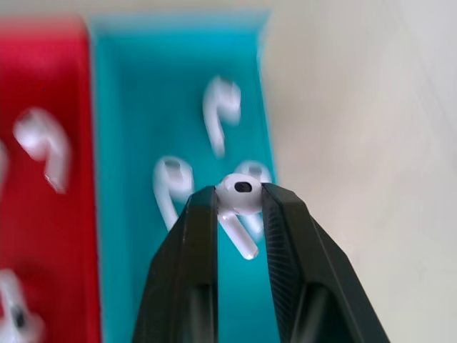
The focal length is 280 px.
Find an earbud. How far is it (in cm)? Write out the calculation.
Position in the image: (223, 94)
Edges: (221, 78), (221, 156)
Span in the image = 156 - 78 = 78 px
Actual span: about 4.6 cm
Depth = focal length * actual span / span in the image = 280 * 4.6 / 78 = 16.5 cm
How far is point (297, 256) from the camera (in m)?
0.06
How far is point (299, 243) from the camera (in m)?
0.06
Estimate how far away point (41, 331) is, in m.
0.14
